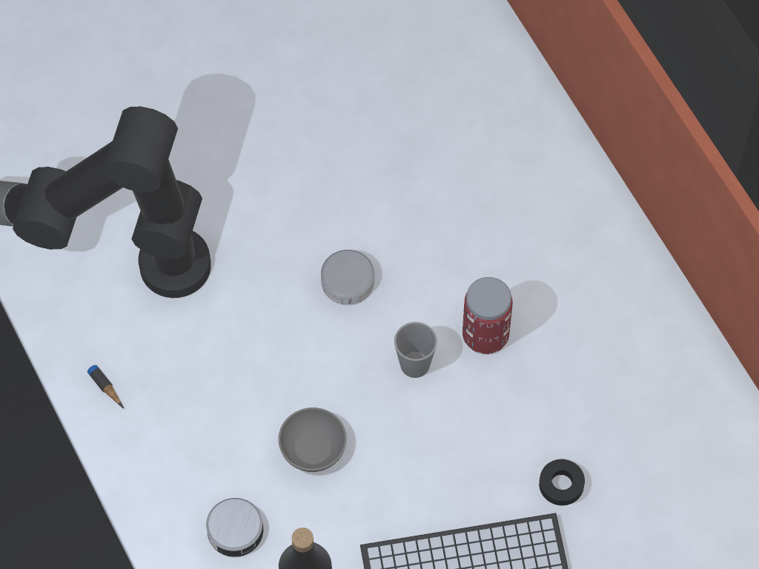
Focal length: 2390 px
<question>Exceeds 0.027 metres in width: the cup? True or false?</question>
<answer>True</answer>
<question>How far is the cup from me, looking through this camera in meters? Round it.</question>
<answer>3.7 metres</answer>
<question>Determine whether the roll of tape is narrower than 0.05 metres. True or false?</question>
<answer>False</answer>
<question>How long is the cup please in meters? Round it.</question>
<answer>0.1 metres</answer>
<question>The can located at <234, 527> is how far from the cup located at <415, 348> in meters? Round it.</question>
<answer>0.4 metres</answer>
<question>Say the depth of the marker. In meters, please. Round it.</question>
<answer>3.7 metres</answer>
